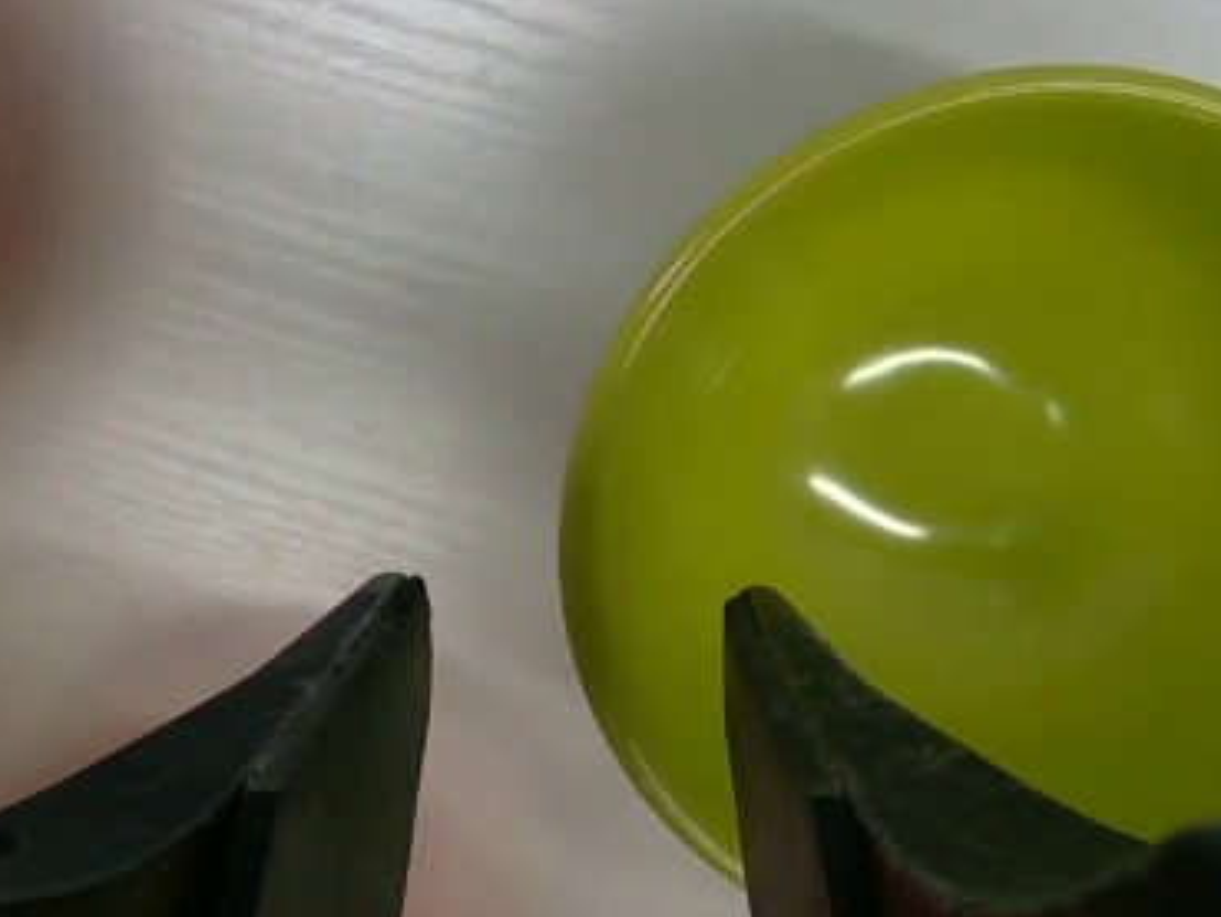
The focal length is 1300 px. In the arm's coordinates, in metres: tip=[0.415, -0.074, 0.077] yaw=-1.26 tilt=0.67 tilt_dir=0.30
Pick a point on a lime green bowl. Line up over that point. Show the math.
Lime green bowl: pixel (1070, 379)
Going straight down, the gripper lands at: (579, 588)
Offset right in the picture ≈ 0.068 m
Offset up in the picture ≈ 0.020 m
Picture right, in the arm's axes = (cos(yaw), sin(yaw)) = (cos(-1.26), sin(-1.26)) = (0.306, -0.952)
Picture up, in the arm's axes = (-sin(yaw), cos(yaw)) = (0.952, 0.306)
Move = offset right × picture right + offset up × picture up = 0.068 × (0.306, -0.952) + 0.020 × (0.952, 0.306) = (0.040, -0.059) m
Target = tip + move = (0.415, -0.074) + (0.040, -0.059) = (0.455, -0.133) m
Length of the move = √(0.040² + (-0.059)²) = 0.071 m
Lined up to begin with (within 0.02 m)? 0.071 ≥ 0.02, so no
